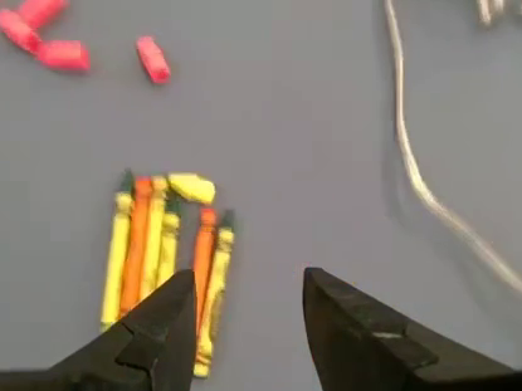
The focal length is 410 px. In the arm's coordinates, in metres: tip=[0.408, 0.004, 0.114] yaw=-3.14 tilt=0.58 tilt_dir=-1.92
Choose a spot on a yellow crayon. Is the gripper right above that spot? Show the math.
Yellow crayon: pixel (213, 308)
Going straight down, the gripper lands at: (181, 297)
Error right in the image ≈ 0.017 m
Error up in the image ≈ -0.006 m
Image right, in the arm's axes = (cos(yaw), sin(yaw)) = (cos(-3.14), sin(-3.14)) = (-1.000, -0.002)
Image up, in the arm's axes = (-sin(yaw), cos(yaw)) = (0.002, -1.000)
Move = error right × image right + error up × image up = 0.017 × (-1.000, -0.002) + (-0.006) × (0.002, -1.000) = (-0.017, 0.006) m
New position = tip + move = (0.408, 0.004) + (-0.017, 0.006) = (0.391, 0.010) m
Distance to move = √((-0.017)² + 0.006²) = 0.018 m
Lined up (within 0.02 m)? 0.018 < 0.02, so yes
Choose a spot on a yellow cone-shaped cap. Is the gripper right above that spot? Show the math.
Yellow cone-shaped cap: pixel (193, 186)
Going straight down, the gripper lands at: (181, 297)
Error right in the image ≈ 0.004 m
Error up in the image ≈ 0.060 m
Image right, in the arm's axes = (cos(yaw), sin(yaw)) = (cos(-3.14), sin(-3.14)) = (-1.000, -0.002)
Image up, in the arm's axes = (-sin(yaw), cos(yaw)) = (0.002, -1.000)
Move = error right × image right + error up × image up = 0.004 × (-1.000, -0.002) + 0.060 × (0.002, -1.000) = (-0.004, -0.060) m
New position = tip + move = (0.408, 0.004) + (-0.004, -0.060) = (0.404, -0.056) m
Distance to move = √((-0.004)² + (-0.060)²) = 0.060 m
Lined up (within 0.02 m)? 0.060 ≥ 0.02, so no
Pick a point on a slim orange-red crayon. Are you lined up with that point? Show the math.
Slim orange-red crayon: pixel (142, 190)
Going straight down, the gripper lands at: (181, 297)
Error right in the image ≈ -0.024 m
Error up in the image ≈ 0.056 m
Image right, in the arm's axes = (cos(yaw), sin(yaw)) = (cos(-3.14), sin(-3.14)) = (-1.000, -0.002)
Image up, in the arm's axes = (-sin(yaw), cos(yaw)) = (0.002, -1.000)
Move = error right × image right + error up × image up = -0.024 × (-1.000, -0.002) + 0.056 × (0.002, -1.000) = (0.024, -0.056) m
New position = tip + move = (0.408, 0.004) + (0.024, -0.056) = (0.432, -0.052) m
Distance to move = √(0.024² + (-0.056)²) = 0.061 m
Lined up (within 0.02 m)? 0.061 ≥ 0.02, so no
